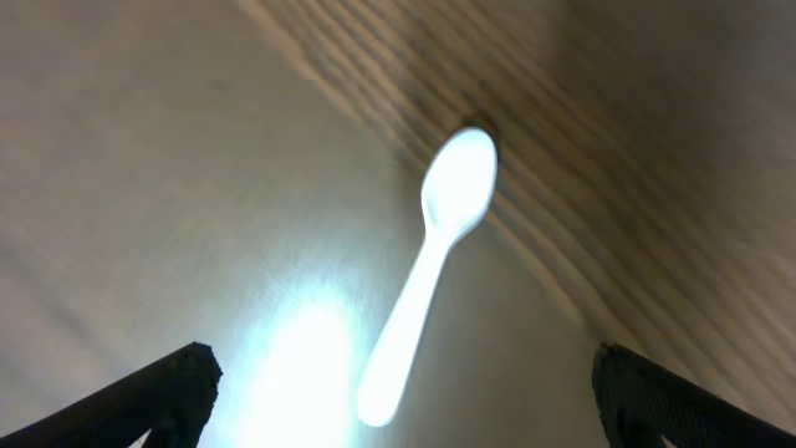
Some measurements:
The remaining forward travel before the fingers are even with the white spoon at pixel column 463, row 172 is 11.9 cm.
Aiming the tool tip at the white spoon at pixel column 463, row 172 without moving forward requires 3.1 cm right and 0.8 cm up.
